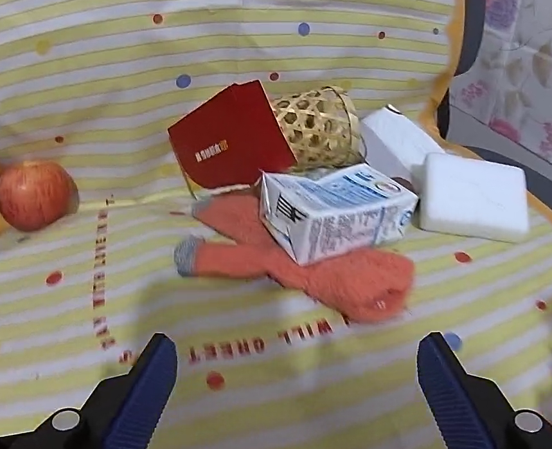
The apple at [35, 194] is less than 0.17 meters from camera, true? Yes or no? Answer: No
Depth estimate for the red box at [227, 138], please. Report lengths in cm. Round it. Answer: It's about 31 centimeters away.
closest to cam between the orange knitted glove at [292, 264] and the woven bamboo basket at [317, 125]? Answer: That would be the orange knitted glove.
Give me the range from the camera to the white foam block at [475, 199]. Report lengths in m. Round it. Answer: 0.32 meters.
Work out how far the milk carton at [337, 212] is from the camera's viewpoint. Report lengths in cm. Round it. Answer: The depth is 26 centimeters.
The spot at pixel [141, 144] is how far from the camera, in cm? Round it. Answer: Approximately 38 centimeters.
